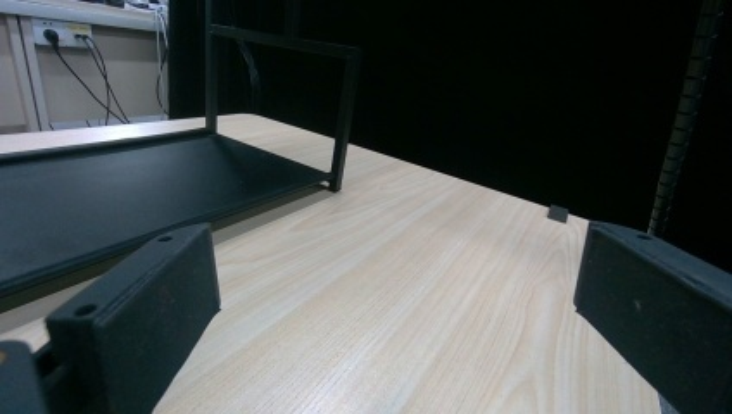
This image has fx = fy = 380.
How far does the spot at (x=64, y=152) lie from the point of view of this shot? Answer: The distance from the camera to the spot at (x=64, y=152) is 13.0 inches.
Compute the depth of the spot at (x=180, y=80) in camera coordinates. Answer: The estimated depth of the spot at (x=180, y=80) from the camera is 52.3 inches.
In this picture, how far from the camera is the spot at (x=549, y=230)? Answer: Along the camera's viewing axis, the spot at (x=549, y=230) is 14.5 inches out.
